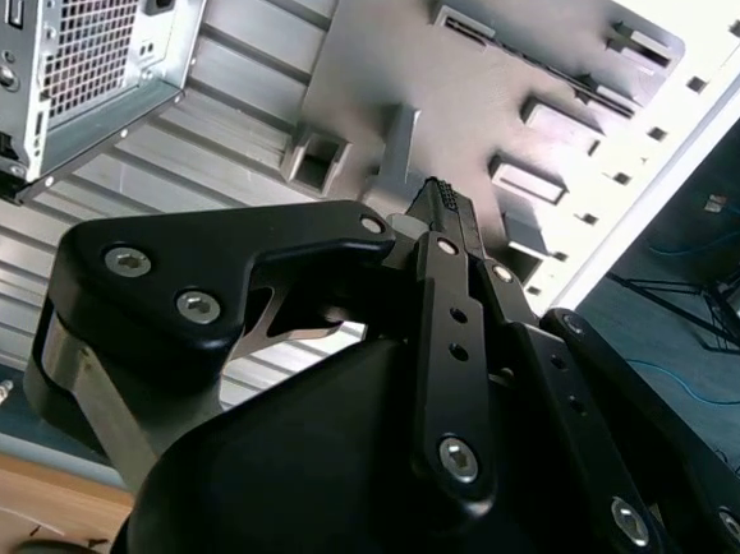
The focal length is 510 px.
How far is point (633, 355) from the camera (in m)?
1.585
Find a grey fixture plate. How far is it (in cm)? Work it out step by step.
Pixel: (387, 59)
Opposite edges: (328, 36), (602, 136)
Size in pixels = √((602 - 328)² + (136 - 36)²) = 292 px
Real size ≈ 19.6 cm
Depth = focal length × real size / size in pixels = 510 × 19.6 / 292 = 34.2 cm
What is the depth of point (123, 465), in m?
0.072
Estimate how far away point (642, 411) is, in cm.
10.0
